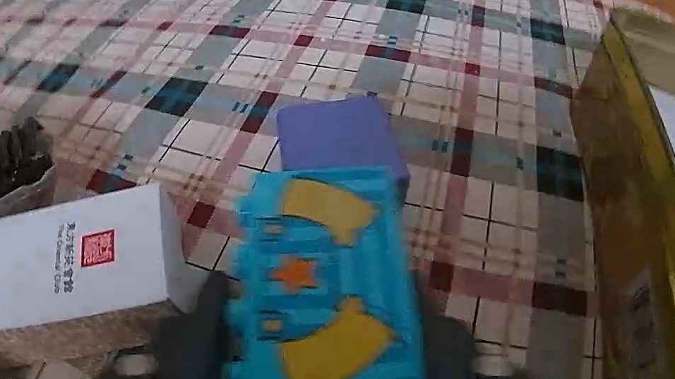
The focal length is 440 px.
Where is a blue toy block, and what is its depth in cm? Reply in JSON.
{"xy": [323, 322], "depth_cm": 9.1}
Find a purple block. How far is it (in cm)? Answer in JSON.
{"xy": [327, 134], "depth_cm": 14.3}
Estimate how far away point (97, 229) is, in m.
0.115
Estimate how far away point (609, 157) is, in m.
0.129
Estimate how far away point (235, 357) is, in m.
0.092
